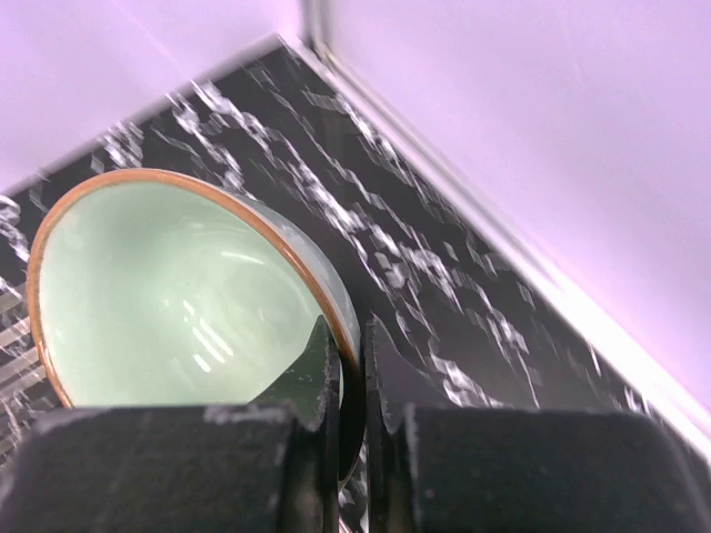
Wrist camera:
1. what depth is the green bowl at (167, 300) at
a) 113 millimeters b) 182 millimeters
b
2. How much larger is the depth of the spot at pixel (334, 195) than that of the spot at pixel (574, 103)?
a) 273 millimeters b) 133 millimeters c) 31 millimeters d) 64 millimeters
b
3. need distance the spot at pixel (130, 123) to the green bowl at (167, 300)
a) 670 millimeters b) 415 millimeters
b
4. the camera and the spot at pixel (213, 37) less than 200 millimeters apart?
a) No b) Yes
a
5. I'd like the distance from the camera to the spot at pixel (130, 123).
a) 841 millimeters b) 503 millimeters c) 1406 millimeters
b
